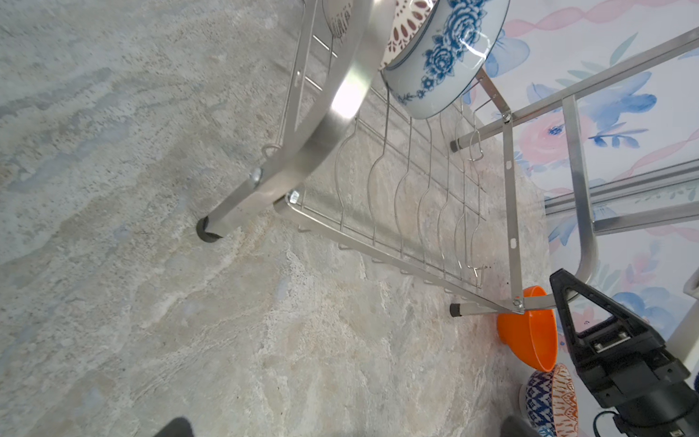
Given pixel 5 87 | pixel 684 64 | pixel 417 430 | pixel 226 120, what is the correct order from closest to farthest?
pixel 5 87 < pixel 226 120 < pixel 417 430 < pixel 684 64

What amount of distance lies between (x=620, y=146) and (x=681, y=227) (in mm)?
196

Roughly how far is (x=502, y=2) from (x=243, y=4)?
193 millimetres

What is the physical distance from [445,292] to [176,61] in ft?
1.11

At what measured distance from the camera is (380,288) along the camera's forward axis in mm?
307

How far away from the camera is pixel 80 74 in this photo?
0.18 m

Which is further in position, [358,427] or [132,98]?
[358,427]

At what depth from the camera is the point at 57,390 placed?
0.14 m

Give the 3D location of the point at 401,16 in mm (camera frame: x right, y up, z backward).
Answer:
(33, 119, -215)

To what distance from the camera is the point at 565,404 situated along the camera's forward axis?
447 millimetres

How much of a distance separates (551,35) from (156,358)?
1.859 feet

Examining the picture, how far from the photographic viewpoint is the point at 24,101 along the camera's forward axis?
160 millimetres

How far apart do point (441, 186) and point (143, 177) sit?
343mm

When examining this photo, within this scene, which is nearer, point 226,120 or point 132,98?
point 132,98

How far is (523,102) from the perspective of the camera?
22.25 inches

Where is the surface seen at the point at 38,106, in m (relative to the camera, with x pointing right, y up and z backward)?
(-0.156, 0.052, -0.164)

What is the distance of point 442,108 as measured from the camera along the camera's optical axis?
0.837ft

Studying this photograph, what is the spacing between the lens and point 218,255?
0.678 ft

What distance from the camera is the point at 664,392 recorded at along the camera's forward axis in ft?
0.82

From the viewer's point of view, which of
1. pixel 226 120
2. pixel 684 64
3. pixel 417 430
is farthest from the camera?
pixel 684 64

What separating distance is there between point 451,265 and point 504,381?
0.646 feet

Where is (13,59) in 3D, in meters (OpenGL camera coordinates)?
(-0.164, 0.072, -0.162)

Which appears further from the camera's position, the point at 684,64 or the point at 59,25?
the point at 684,64
